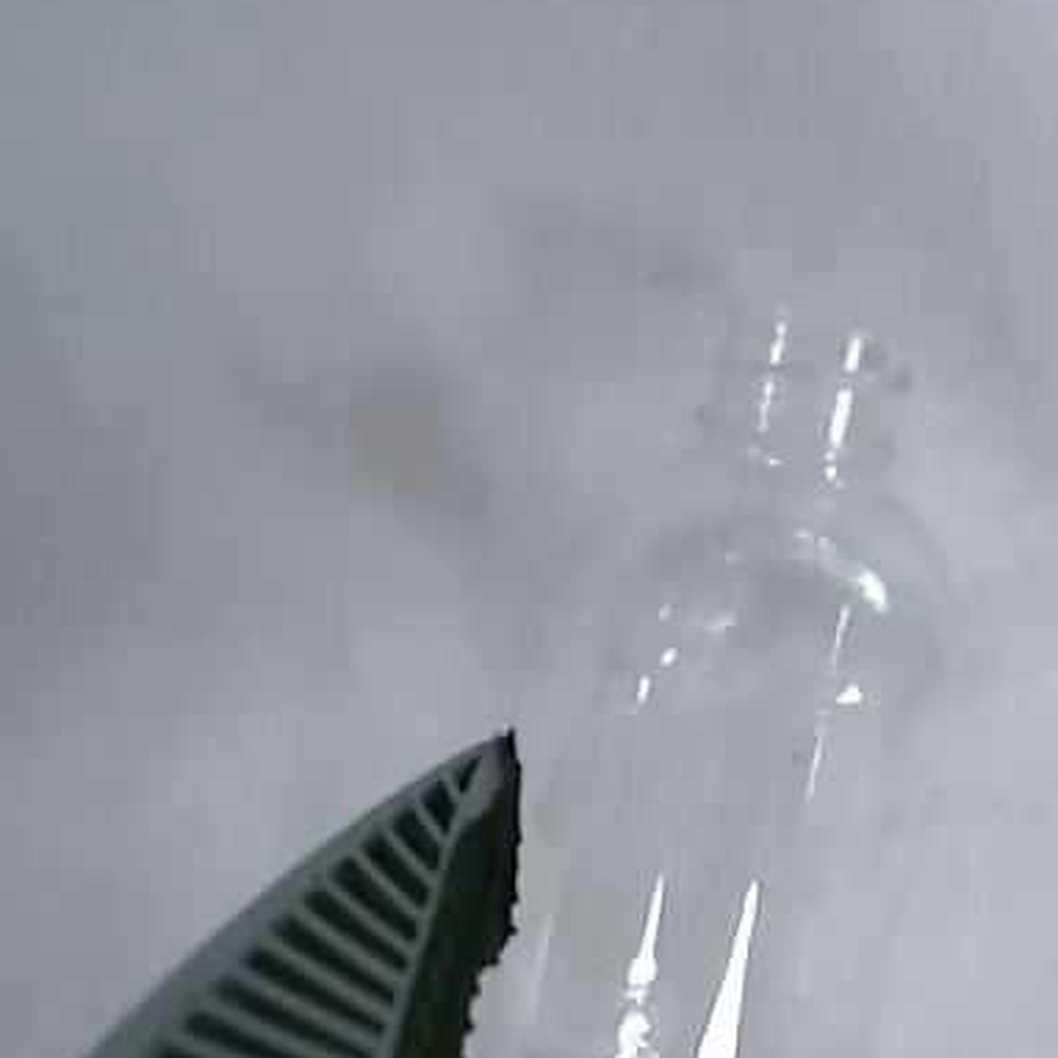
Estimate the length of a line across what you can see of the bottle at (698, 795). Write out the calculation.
True span ≈ 4.7 cm
Endpoints: (540, 764), (904, 836)
Apparent span = √((904 - 540)² + (836 - 764)²) = 371 px
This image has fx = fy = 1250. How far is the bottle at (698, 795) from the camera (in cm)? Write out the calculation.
Depth = focal length · true span / apparent span = 1250 · 4.7 / 371 = 15.8 cm
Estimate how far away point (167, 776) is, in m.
0.15
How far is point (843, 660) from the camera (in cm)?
15.2
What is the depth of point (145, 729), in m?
0.15
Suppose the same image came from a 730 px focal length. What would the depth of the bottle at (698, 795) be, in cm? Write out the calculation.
Depth = focal length · true span / apparent span = 730 · 4.7 / 371 = 9.2 cm
